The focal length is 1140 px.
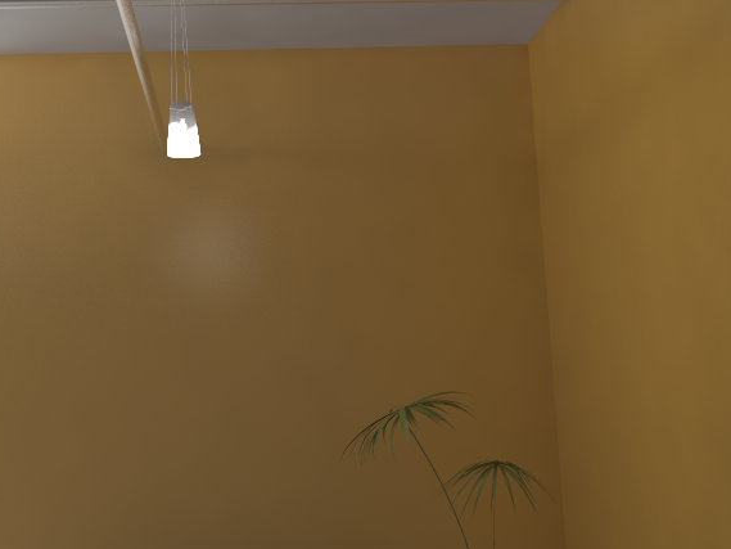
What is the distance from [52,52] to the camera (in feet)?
26.4

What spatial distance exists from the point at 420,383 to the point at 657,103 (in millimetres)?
2924

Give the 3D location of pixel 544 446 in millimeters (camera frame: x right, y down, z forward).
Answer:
(1276, 1229, 8137)

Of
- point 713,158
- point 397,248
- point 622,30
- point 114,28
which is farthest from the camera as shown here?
point 397,248

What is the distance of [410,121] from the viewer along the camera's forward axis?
27.2 feet

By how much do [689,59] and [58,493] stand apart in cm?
495

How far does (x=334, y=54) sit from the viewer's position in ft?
27.2

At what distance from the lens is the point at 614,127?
6.66 metres

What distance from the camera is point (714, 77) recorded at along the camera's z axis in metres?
5.27

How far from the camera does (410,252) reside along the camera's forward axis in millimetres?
8195

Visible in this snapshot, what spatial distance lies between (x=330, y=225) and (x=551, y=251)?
1.59 metres

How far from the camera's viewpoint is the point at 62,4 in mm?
6996

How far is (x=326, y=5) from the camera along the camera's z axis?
24.3ft

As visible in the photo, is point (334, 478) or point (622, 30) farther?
point (334, 478)

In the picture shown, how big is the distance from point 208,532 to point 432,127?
129 inches

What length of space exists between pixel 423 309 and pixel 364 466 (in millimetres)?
1183

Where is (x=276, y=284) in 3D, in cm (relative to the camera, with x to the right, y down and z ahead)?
(-63, 7, 806)

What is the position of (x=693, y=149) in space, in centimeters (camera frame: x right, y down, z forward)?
(160, -61, 555)

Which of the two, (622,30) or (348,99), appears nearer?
(622,30)

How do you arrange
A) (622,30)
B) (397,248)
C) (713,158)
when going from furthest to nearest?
(397,248), (622,30), (713,158)

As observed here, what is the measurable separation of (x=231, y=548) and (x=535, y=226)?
3133mm

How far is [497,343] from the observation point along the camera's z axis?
8.19m
